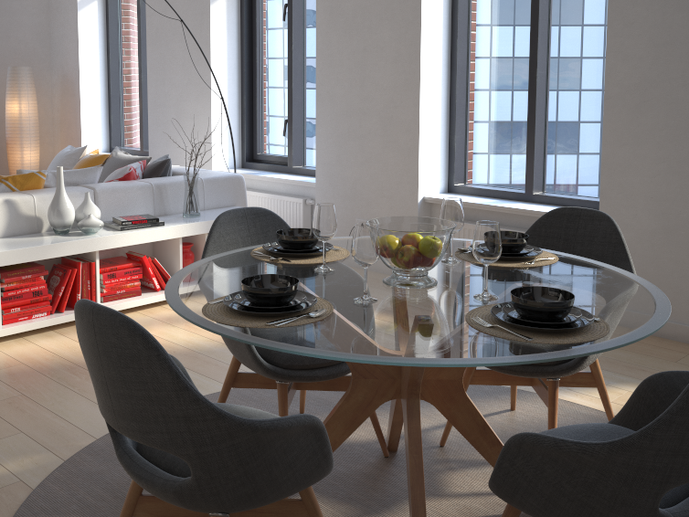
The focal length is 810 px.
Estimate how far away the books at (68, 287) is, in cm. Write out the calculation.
Edges: (63, 261), (62, 312)
Actual span ≈ 29.5 cm
Span in the image = √((63 - 62)² + (312 - 261)²) = 51 px
Distance = focal length · actual span / span in the image = 810 · 29.5 / 51 = 468.5 cm
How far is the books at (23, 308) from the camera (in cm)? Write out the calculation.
Edges: (2, 312), (50, 303)
Actual span ≈ 27.5 cm
Span in the image = √((50 - 2)² + (312 - 303)²) = 49 px
Distance = focal length · actual span / span in the image = 810 · 27.5 / 49 = 454.6 cm
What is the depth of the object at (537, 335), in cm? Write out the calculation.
Edges: (466, 319), (607, 335)
Actual span ≈ 36.7 cm
Span in the image = √((607 - 466)² + (335 - 319)²) = 142 px
Distance = focal length · actual span / span in the image = 810 · 36.7 / 142 = 209.3 cm
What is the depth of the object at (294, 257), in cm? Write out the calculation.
Edges: (251, 254), (349, 255)
Actual span ≈ 35.7 cm
Span in the image = √((349 - 251)² + (255 - 254)²) = 98 px
Distance = focal length · actual span / span in the image = 810 · 35.7 / 98 = 295.1 cm
